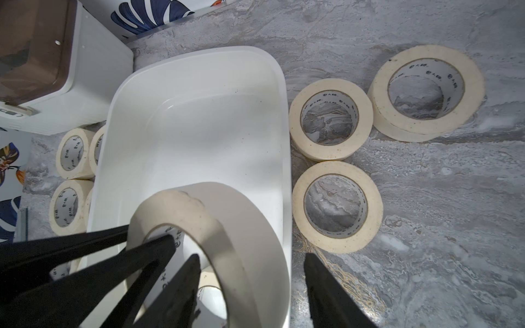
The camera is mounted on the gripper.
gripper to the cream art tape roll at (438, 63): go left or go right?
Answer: Right
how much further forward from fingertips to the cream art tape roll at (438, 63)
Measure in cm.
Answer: 21.5 centimeters
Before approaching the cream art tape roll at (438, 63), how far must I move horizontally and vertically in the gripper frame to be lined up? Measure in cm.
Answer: Right by 24.7 centimeters, up by 8.7 centimeters
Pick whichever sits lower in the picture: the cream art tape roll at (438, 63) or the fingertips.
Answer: The fingertips
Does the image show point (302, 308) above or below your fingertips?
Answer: Below
